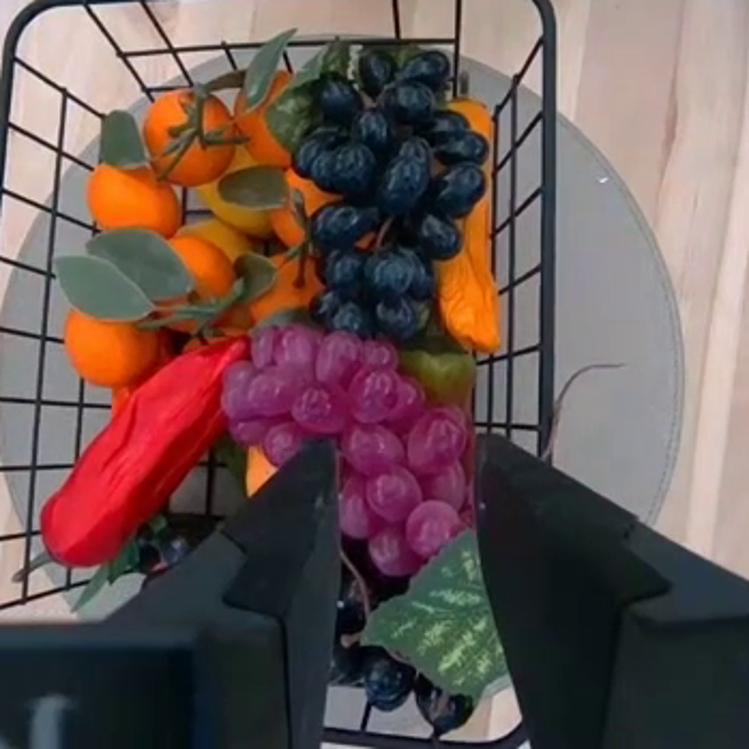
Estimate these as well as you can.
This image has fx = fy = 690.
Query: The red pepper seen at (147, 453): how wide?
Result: 4.1 centimeters
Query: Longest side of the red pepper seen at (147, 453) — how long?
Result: 12.0 centimeters
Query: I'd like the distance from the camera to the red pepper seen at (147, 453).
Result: 29.5 centimeters
